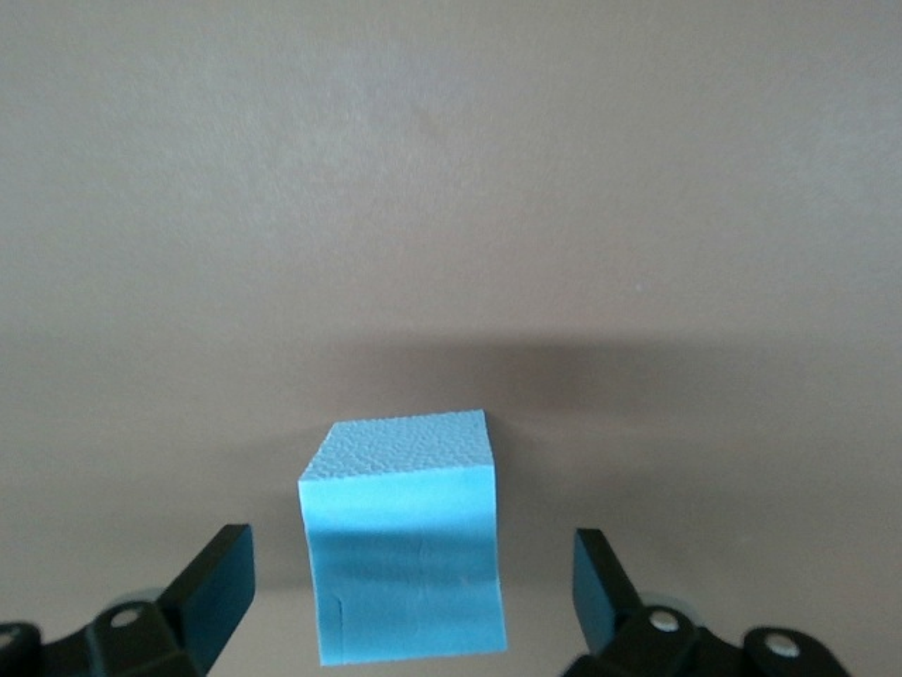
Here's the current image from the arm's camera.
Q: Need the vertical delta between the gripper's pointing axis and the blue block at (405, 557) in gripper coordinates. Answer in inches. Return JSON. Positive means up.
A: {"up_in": -0.1}
